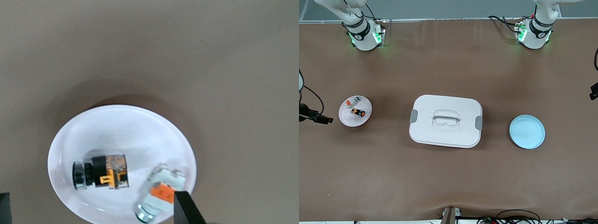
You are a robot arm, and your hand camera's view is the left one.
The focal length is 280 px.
The forward distance from the fingertips along the gripper's axis to the push button switch at (162, 195) is 16.8 cm.
Lining my fingers up with the push button switch at (162, 195) takes a sideways move of 7.7 cm to the right.
